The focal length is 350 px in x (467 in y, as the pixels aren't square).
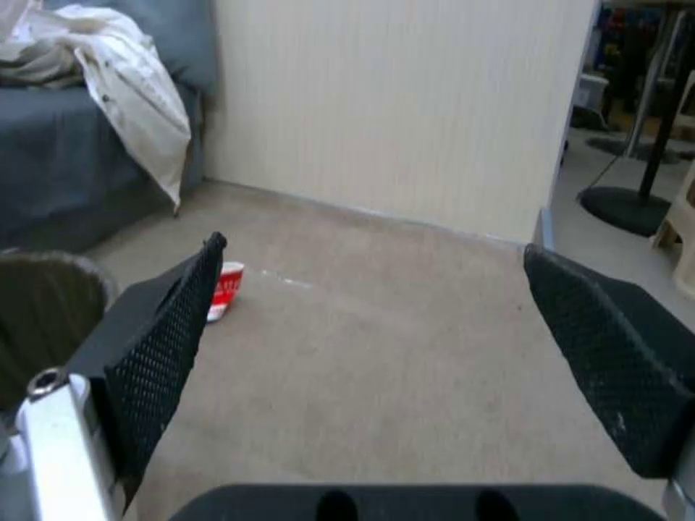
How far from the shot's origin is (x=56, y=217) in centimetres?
78.3

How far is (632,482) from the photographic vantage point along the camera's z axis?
52.1 centimetres

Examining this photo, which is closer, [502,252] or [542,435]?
[542,435]

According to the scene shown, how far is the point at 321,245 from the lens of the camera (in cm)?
101.6

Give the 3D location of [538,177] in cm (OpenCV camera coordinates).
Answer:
(56.6, -18.4, 104.8)

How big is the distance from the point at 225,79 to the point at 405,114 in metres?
0.614

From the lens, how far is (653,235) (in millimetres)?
1236

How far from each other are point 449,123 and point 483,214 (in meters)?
0.243

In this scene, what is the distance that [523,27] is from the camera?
94.7cm

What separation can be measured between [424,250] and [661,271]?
725 mm

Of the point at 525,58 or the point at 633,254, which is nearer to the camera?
the point at 525,58

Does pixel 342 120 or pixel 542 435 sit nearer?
pixel 542 435

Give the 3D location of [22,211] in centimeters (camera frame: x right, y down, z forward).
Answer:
(-67.0, -7.4, 71.9)

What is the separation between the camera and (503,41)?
0.968 m

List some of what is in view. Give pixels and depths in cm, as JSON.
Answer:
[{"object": "trash can", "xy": [43, 311], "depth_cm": 38.6}]

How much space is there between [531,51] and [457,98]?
0.685 ft

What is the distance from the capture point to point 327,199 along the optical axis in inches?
48.73

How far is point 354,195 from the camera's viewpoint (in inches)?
47.53
